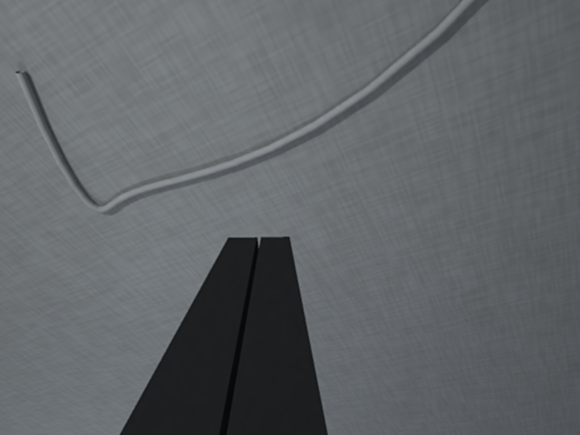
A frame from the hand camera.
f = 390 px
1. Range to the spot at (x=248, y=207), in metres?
0.330 m.
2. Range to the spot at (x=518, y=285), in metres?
0.372 m.
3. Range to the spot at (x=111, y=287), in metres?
0.406 m.
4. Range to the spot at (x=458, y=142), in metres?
0.282 m.
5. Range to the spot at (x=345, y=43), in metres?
0.243 m.
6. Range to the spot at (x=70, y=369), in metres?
0.519 m.
